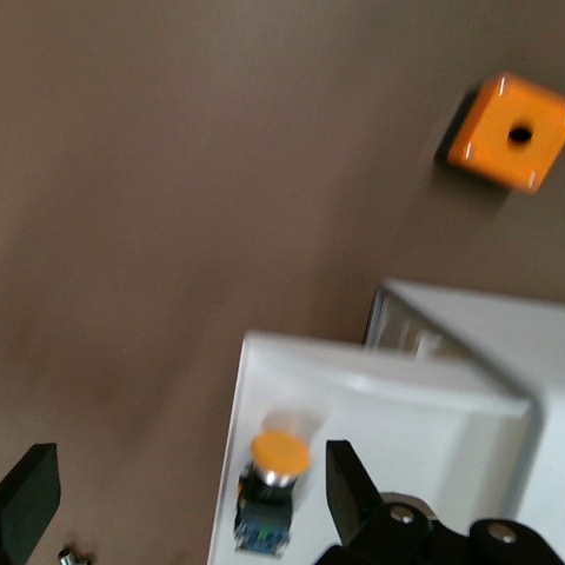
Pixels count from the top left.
- What forward advance puts the fingertips level with the yellow button at (279, 452)? Tell me briefly.
- 12.0 centimeters ahead.
- How much reach is still needed along the approach axis to get level with the orange box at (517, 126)? Tell me briefly.
- It's 26.1 centimeters.
- lateral delta fingertips to the orange box
Tell me briefly.
- About 27.8 centimeters right.
- Is the yellow button at (279, 452) on the gripper's line, within 3.7 centimeters? Return a boolean.
- False
- To aim straight at the orange box, how far up or down in the tool frame should the gripper travel? Tell me briefly.
- It's 17.2 centimeters up.
